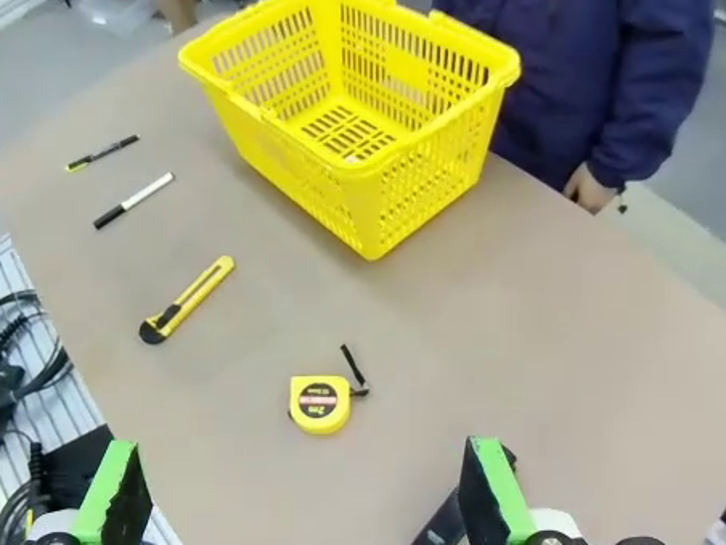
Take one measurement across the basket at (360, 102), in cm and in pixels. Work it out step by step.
Actual size ≈ 27.6 cm
Opposite edges: (274, 183), (414, 12)
Size in the image = √((414 − 274)² + (183 − 12)²) = 221 px
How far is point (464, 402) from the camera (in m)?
0.55
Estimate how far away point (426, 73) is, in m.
0.69
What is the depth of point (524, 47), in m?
0.76
